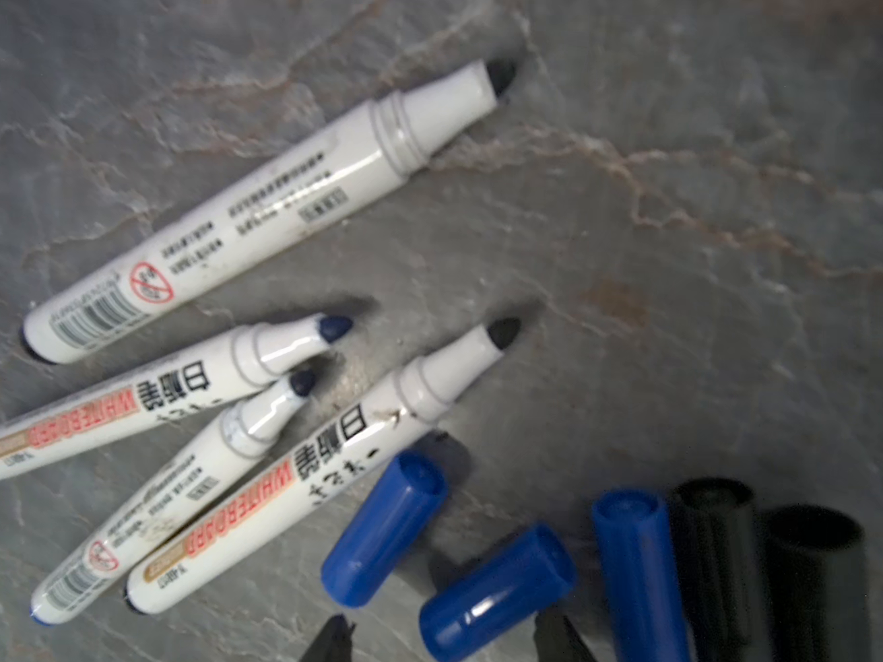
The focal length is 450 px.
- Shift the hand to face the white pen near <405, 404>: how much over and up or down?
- 7 millimetres to the left and 45 millimetres up.
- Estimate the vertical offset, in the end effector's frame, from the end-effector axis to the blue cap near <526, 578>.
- Move 14 millimetres up.
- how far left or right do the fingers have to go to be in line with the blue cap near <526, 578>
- About 17 millimetres to the right.
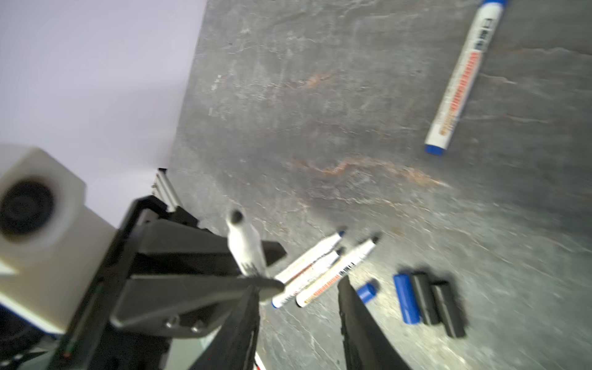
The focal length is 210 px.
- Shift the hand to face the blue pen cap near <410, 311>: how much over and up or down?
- 91 millimetres to the right and 79 millimetres down.
